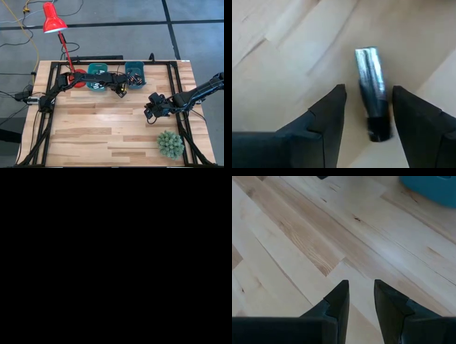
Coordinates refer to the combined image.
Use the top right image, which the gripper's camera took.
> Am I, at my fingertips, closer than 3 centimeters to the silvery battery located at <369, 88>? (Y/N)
Y
